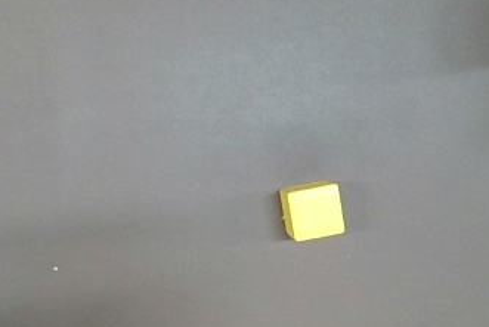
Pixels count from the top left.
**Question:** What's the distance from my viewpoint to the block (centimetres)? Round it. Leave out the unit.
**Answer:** 54

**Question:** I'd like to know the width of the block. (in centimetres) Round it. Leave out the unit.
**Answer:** 6

